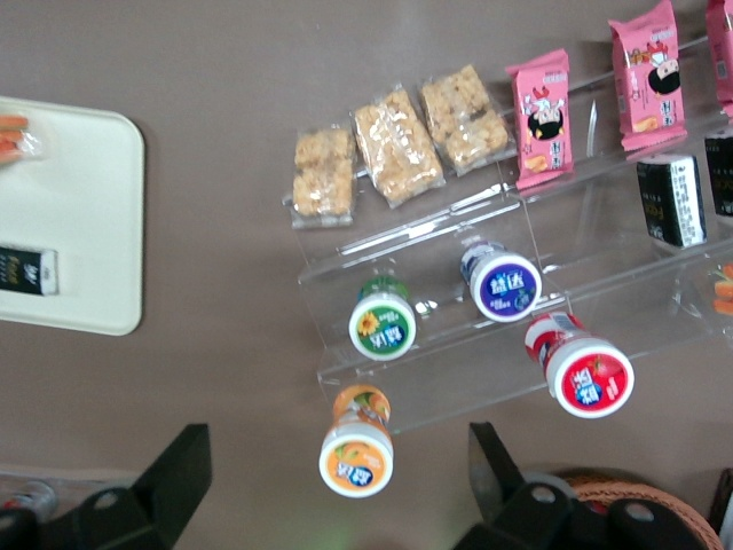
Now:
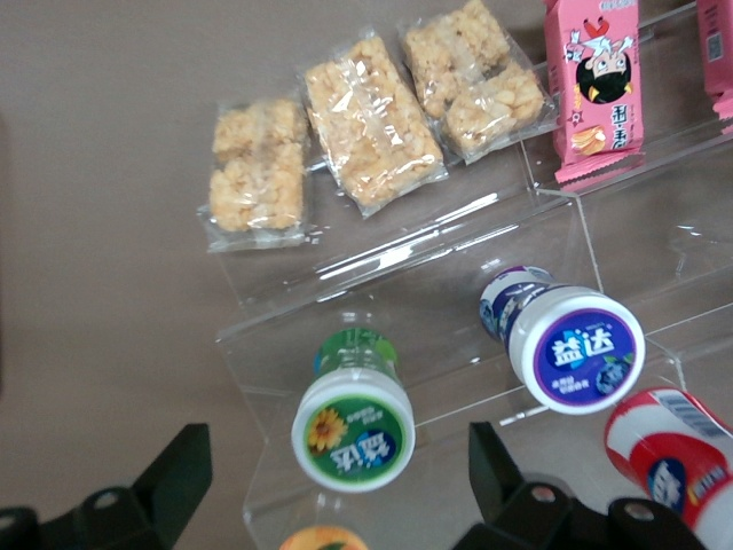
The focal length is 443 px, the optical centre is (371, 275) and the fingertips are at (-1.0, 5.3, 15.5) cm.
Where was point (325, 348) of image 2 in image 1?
[365, 287]
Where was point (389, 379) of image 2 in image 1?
[403, 300]
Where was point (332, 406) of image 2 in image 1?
[371, 311]
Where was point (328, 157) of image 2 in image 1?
[368, 168]
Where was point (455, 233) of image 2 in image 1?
[448, 220]
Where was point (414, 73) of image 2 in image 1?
[426, 114]
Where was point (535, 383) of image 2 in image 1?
[481, 303]
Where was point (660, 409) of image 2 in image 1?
[550, 320]
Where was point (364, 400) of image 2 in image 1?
[388, 308]
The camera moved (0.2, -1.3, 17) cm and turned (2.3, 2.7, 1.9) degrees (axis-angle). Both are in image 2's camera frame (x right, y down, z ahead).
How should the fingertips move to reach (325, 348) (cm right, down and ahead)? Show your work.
Same point in image 1: (365, 287)
Lens distortion: small
Without the rotation = (365, 287) rotated by (-2.3, -2.7, -1.9) degrees = (345, 305)
Disparity in y = 305 - 348 = -43 px
Pixels from centre = 305 - 275 = 30 px
Depth = (focal length × move down - pixels from centre × move ahead) / disparity = (443 × (-1.3) - 30 × 17) / (-43) = (-575.9 - 510) / (-43) = -1085.9 / (-43) = 25.3 cm
Right of the camera = (x - centre x) × depth / focal length = (325 - 371) × 25.3 / 443 = -2.6 cm
Down from the camera = (y - centre y) × depth / focal length = (348 - 275) × 25.3 / 443 = 4.2 cm
Offset = (right, down, depth) - fingertips = (-2.6, 4.2, 25.3) - (-1.0, 5.3, 15.5) = (-1.6, -1.1, 9.8) cm
Is that point where the fingertips would close? no
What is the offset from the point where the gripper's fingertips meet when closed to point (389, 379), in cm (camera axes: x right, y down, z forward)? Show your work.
Same point in image 1: (403, 300)
Lens distortion: small
Without the rotation = (403, 300) rotated by (-2.3, -2.7, -1.9) degrees = (383, 317)
Disparity in y = 317 - 379 = -62 px
Pixels from centre = 317 - 275 = 42 px
Depth = (focal length × move down - pixels from centre × move ahead) / disparity = (443 × (-1.3) - 42 × 17) / (-62) = (-575.9 - 714) / (-62) = -1289.9 / (-62) = 20.8 cm
Right of the camera = (x - centre x) × depth / focal length = (389 - 371) × 20.8 / 443 = 0.8 cm
Down from the camera = (y - centre y) × depth / focal length = (379 - 275) × 20.8 / 443 = 4.9 cm
Offset = (right, down, depth) - fingertips = (0.8, 4.9, 20.8) - (-1.0, 5.3, 15.5) = (1.8, -0.4, 5.3) cm
Is that point where the fingertips would close? no
